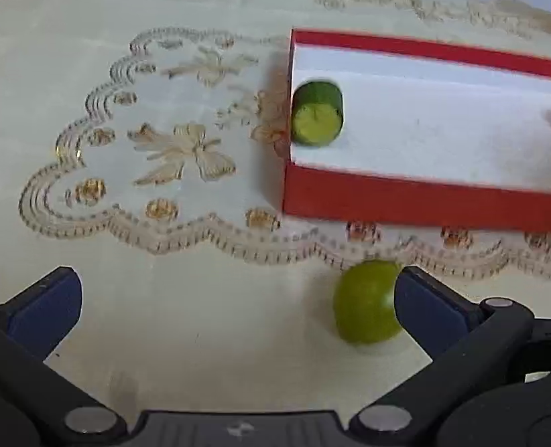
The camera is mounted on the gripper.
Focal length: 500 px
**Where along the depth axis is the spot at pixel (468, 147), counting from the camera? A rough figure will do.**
32 centimeters

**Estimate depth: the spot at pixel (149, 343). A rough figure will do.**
20 centimeters

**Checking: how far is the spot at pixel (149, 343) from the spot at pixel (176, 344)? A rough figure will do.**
1 centimeter

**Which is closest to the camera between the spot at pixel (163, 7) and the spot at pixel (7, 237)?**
the spot at pixel (7, 237)

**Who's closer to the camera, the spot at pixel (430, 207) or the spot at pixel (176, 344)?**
the spot at pixel (176, 344)

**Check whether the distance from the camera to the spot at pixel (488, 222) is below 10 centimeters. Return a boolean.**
false

